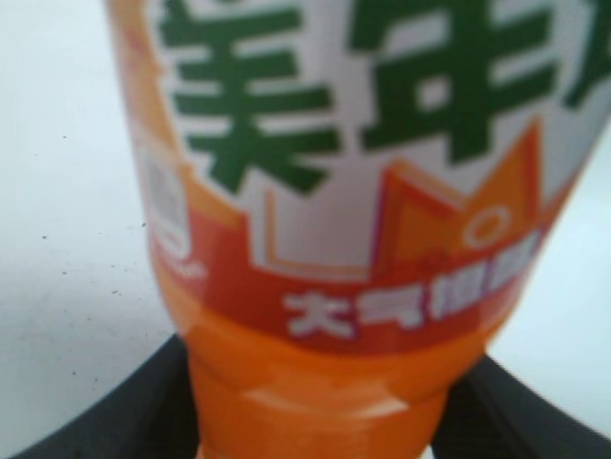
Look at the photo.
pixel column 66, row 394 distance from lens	17.0cm
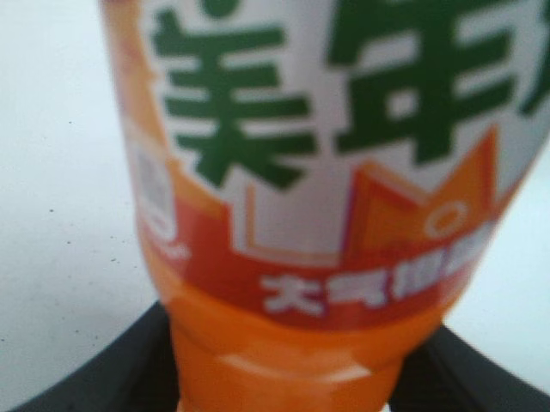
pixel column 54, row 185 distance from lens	22.1cm
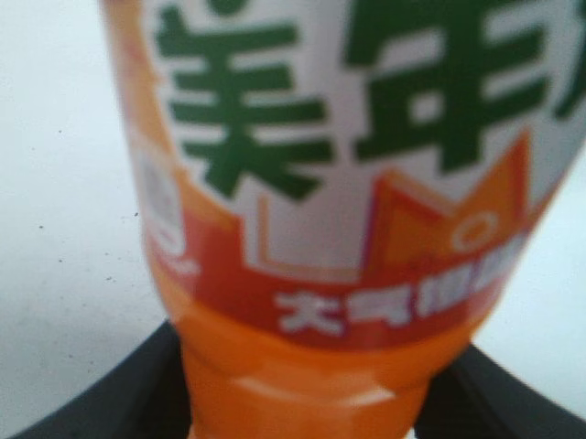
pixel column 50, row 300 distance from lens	19.0cm
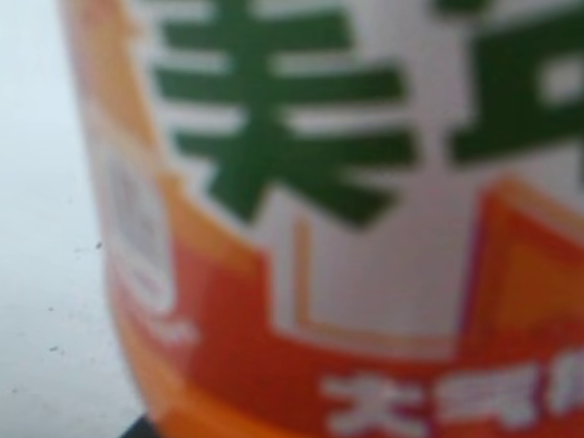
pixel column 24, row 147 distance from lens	24.3cm
